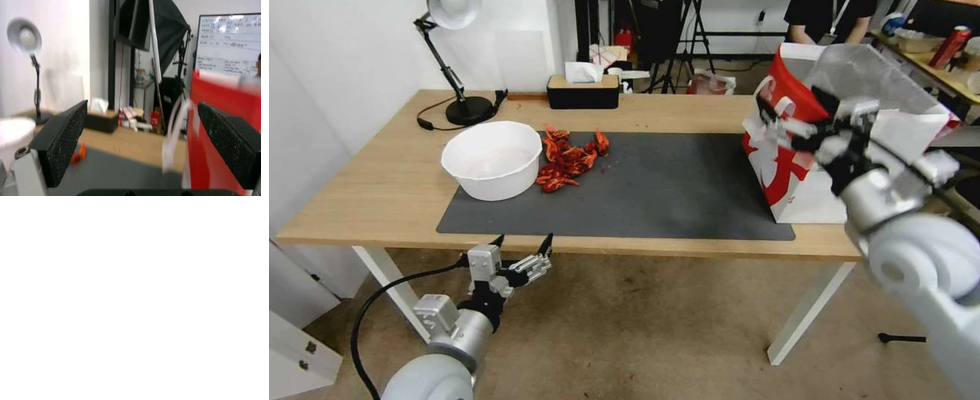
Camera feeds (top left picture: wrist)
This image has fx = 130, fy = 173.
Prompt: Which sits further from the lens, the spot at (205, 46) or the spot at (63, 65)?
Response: The spot at (205, 46) lies farther out.

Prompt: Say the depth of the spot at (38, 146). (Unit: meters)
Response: Estimated at 0.072 m.

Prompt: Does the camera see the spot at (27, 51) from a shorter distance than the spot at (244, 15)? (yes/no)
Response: Yes.

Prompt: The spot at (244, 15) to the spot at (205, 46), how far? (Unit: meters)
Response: Approximately 0.612 m.

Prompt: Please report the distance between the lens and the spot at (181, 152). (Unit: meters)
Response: Depth: 0.670 m.

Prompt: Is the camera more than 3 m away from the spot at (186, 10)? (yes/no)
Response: No.

